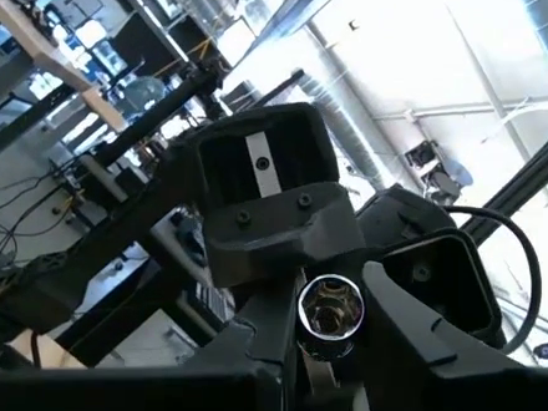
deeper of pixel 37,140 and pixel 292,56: Pixel 292,56
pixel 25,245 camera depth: 2.51 m
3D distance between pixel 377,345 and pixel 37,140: 4.02 m
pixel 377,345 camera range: 0.08 m
